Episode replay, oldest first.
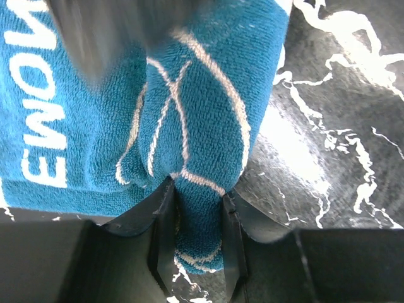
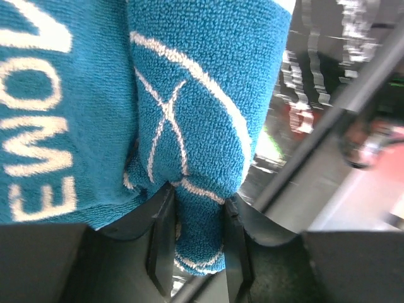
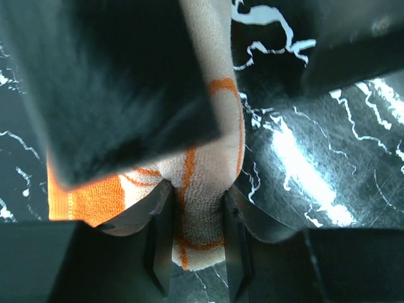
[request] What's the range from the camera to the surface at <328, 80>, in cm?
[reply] roughly 11.9 cm
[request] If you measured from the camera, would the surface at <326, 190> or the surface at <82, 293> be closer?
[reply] the surface at <82, 293>
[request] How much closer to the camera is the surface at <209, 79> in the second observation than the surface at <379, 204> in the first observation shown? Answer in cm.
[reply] 6.2 cm
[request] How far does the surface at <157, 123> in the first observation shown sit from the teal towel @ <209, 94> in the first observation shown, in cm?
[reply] roughly 2.9 cm
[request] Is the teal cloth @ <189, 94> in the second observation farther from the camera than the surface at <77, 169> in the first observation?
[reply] no
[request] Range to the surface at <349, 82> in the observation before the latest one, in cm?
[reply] roughly 28.1 cm
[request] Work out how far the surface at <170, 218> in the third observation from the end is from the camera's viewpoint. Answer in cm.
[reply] roughly 9.8 cm
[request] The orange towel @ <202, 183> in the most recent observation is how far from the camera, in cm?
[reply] roughly 11.4 cm
